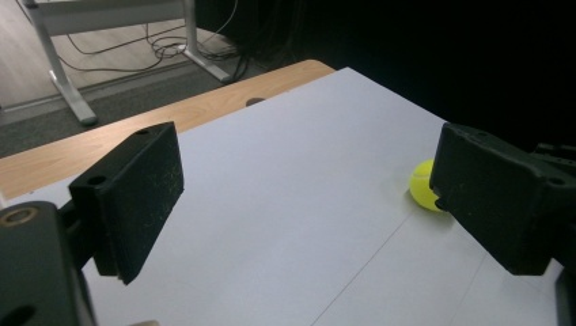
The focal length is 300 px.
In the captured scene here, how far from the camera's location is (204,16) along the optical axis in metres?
1.977

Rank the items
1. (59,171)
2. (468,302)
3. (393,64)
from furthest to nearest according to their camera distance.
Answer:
(393,64) → (59,171) → (468,302)

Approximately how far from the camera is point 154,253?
288mm

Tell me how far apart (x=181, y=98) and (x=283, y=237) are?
1.503 meters

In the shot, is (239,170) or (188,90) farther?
(188,90)

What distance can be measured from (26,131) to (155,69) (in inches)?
30.33

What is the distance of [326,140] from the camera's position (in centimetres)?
46.5

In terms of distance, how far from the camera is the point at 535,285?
331 millimetres

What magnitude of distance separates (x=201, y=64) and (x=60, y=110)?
83.0cm

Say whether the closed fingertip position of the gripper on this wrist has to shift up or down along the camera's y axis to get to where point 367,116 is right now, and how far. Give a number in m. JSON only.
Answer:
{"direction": "up", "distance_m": 0.082}

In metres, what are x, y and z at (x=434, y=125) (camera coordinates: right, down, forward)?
(0.276, -0.071, 0.554)

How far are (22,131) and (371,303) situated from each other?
1609 mm

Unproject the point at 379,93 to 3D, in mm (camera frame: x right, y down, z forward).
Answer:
(193, -147, 617)

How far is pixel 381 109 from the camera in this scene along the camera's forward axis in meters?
0.567

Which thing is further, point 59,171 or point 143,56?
point 143,56

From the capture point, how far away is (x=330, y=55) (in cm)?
153.8

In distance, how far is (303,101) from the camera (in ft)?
1.775

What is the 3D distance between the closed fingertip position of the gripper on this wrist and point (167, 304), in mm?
225

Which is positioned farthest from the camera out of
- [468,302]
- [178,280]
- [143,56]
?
[143,56]

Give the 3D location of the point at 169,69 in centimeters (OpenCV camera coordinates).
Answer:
(-74.7, -58.8, 185.0)

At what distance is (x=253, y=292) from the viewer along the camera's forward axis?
0.276 m

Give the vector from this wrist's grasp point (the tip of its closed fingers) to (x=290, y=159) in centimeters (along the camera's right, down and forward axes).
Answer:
(-0.1, 0.0, 31.2)

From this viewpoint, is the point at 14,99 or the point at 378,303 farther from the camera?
the point at 14,99

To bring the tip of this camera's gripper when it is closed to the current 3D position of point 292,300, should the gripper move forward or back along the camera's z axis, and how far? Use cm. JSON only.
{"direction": "forward", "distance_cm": 16.9}

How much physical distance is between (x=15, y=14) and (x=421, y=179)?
287.5cm

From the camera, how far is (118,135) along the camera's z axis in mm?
433

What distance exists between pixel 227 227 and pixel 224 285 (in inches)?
2.56
